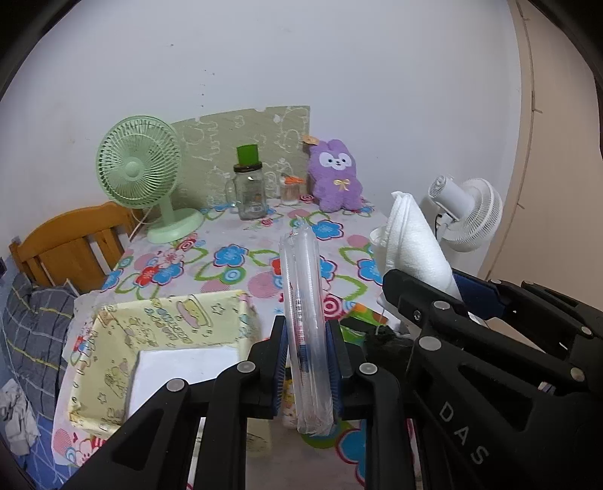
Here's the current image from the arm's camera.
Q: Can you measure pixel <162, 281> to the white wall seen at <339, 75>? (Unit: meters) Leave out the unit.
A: 0.705
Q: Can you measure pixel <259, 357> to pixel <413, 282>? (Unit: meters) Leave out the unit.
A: 0.077
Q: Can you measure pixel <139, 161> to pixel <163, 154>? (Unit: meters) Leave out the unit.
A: 0.053
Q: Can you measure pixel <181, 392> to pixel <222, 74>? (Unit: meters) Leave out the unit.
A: 0.702
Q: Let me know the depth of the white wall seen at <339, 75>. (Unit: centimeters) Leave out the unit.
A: 50.7
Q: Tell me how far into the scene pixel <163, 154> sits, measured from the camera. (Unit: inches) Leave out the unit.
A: 14.6
